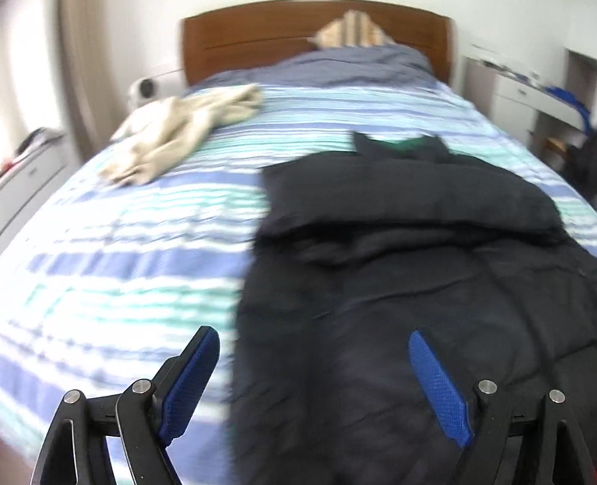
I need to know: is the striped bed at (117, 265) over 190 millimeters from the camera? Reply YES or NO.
YES
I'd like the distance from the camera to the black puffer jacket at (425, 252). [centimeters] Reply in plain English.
The range from the camera to the black puffer jacket at (425, 252) is 29.5 centimeters.
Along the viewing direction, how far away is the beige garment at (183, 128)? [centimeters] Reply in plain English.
The distance from the camera to the beige garment at (183, 128) is 65.9 centimeters.
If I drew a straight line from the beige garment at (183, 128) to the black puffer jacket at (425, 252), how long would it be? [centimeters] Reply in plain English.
Going straight from the beige garment at (183, 128) to the black puffer jacket at (425, 252) covers 67.2 centimeters.
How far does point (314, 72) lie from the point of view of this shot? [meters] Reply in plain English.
From where the picture was taken, point (314, 72) is about 1.271 meters away.
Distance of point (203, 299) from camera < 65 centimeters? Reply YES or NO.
YES
